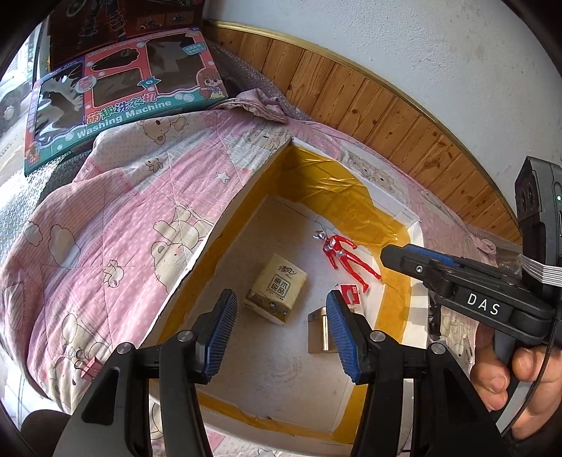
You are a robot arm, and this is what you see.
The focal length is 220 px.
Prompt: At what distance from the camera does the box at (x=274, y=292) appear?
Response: The camera is 0.245 metres from the box at (x=274, y=292).

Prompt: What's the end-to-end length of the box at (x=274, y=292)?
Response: I'd say 0.075 metres.

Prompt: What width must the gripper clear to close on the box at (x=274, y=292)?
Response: That'd be about 0.053 metres.

